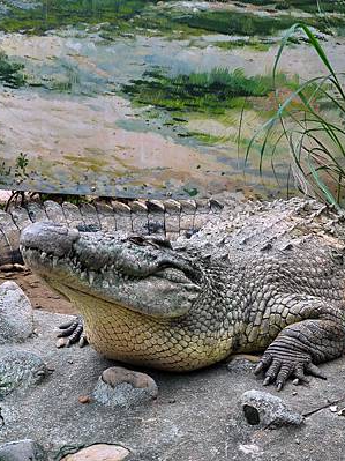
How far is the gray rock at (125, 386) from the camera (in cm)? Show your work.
Endpoints: (96, 381), (156, 397)
Real span ≈ 21.0 cm
Apparent span = √((156 - 96)² + (397 - 381)²) = 62 px
Focal length ≈ 720 px
Distance = focal length · real span / apparent span = 720 · 21.0 / 62 = 243.9 cm
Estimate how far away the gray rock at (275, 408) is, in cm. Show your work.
Endpoints: (239, 404), (303, 416)
Real span ≈ 19.7 cm
Apparent span = √((303 - 239)² + (416 - 404)²) = 65 px
Distance = focal length · real span / apparent span = 720 · 19.7 / 65 = 218.2 cm
